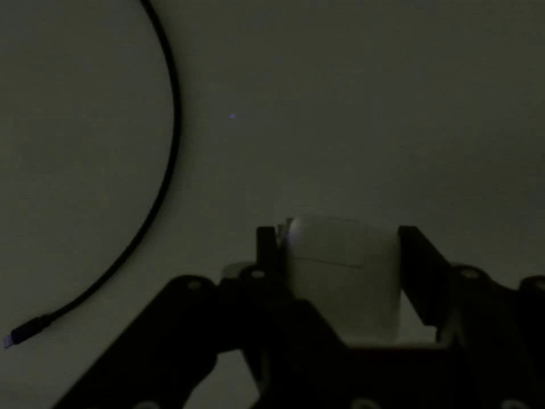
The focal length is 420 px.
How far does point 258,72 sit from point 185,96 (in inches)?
1.43

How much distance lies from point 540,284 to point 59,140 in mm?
205

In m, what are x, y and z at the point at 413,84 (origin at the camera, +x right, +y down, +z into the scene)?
(0.066, -0.057, 0.198)

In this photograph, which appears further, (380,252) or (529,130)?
(529,130)

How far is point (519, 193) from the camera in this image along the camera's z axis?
0.21 meters

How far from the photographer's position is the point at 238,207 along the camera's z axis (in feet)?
0.69

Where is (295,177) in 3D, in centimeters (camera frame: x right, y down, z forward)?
(1.1, -1.3, 20.6)

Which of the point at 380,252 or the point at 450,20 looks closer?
the point at 380,252

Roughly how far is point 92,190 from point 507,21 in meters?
0.21

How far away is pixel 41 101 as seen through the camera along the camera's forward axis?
0.20 metres

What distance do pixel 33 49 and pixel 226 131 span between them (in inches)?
3.81

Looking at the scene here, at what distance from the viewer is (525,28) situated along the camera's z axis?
0.19 metres

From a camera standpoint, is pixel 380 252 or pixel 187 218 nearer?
pixel 380 252

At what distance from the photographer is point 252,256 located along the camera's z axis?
214 millimetres

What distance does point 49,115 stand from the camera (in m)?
0.20

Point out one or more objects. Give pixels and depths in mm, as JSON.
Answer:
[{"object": "white plug", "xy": [347, 295], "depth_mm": 151}]

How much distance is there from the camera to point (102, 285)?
0.712ft

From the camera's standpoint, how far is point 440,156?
0.673 ft
